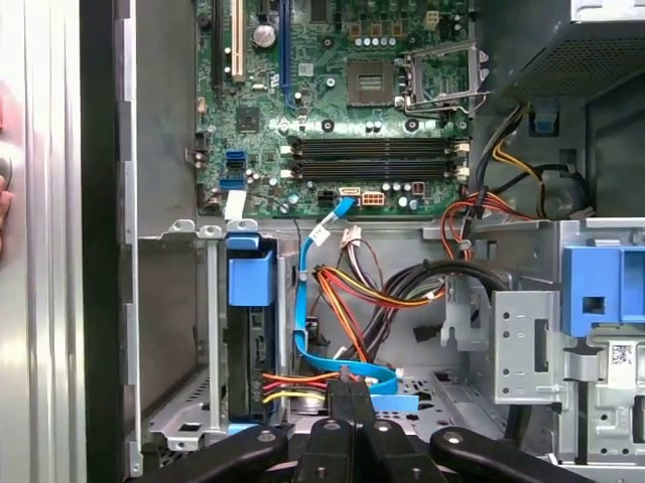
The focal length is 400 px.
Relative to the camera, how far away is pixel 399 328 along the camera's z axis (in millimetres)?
377

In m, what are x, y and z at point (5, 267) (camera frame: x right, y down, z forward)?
(-0.318, 0.020, 0.395)

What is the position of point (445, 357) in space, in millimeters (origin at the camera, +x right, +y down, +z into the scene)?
(116, 105, 375)

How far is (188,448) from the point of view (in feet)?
0.737

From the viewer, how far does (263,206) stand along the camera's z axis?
1.200 ft

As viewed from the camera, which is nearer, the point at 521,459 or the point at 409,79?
the point at 521,459

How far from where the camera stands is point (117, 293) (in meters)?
0.210

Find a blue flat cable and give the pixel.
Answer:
[301,320]

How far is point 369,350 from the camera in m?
0.307

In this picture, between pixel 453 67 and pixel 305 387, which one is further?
pixel 453 67

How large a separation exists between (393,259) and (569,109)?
207mm

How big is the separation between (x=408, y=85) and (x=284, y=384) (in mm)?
274

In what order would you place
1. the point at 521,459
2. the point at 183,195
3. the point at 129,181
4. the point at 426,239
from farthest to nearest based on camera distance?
1. the point at 426,239
2. the point at 183,195
3. the point at 129,181
4. the point at 521,459

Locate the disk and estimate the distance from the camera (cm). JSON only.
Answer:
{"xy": [250, 353], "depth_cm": 22.7}

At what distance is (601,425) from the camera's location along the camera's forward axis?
0.212 metres

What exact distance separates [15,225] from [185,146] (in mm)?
204

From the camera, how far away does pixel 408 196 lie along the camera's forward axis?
0.358m

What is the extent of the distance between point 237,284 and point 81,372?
0.923 feet

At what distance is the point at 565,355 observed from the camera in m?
0.211
